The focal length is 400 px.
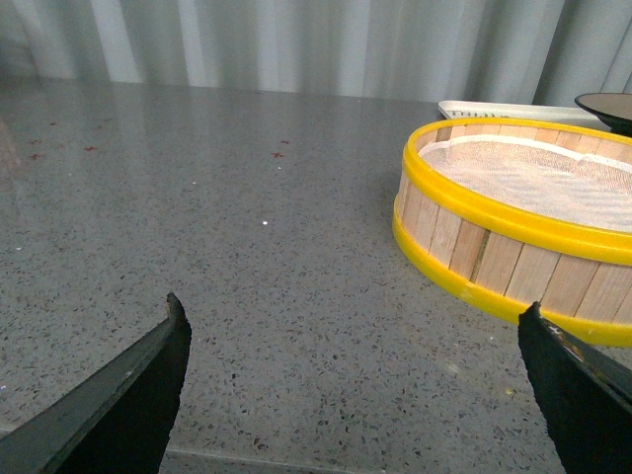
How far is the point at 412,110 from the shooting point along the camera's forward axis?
0.674m

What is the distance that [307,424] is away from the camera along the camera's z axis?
17.2 cm

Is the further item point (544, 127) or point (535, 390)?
point (544, 127)

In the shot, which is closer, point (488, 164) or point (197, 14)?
point (488, 164)

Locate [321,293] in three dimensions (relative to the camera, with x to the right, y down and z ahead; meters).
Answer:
(0.004, 0.032, 0.248)

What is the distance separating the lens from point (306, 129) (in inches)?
21.55

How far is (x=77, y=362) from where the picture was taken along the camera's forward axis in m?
0.194

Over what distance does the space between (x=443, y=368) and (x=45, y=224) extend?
304 millimetres

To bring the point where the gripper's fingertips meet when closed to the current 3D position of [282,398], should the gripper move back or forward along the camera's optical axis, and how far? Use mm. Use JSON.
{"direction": "forward", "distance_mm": 80}

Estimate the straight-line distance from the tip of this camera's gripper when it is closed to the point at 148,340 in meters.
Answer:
0.048

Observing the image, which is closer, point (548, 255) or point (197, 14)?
point (548, 255)

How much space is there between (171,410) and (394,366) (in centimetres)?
13.6

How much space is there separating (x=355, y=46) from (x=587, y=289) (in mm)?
619

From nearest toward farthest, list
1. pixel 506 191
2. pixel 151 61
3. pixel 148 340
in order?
pixel 148 340 < pixel 506 191 < pixel 151 61

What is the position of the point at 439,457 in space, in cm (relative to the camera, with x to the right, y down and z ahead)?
(5.1, 8.9, 16.2)

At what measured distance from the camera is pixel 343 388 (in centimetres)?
18.8

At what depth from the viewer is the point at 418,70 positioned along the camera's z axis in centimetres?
71.7

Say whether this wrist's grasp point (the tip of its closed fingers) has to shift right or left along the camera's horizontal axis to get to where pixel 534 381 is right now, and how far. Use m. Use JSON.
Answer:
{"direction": "right", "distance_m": 0.043}

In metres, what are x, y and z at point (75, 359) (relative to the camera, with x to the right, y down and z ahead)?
(-0.120, 0.059, 0.196)

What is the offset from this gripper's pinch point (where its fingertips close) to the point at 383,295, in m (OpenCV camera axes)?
(0.034, 0.012, 0.147)

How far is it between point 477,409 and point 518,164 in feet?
0.890

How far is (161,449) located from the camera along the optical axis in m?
0.086

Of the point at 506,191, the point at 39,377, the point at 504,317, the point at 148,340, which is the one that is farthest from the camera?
the point at 506,191

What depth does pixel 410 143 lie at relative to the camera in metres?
0.294

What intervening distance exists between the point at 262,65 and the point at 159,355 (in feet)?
2.417

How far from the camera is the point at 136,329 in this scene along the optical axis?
215 millimetres

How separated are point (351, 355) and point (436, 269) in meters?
0.088
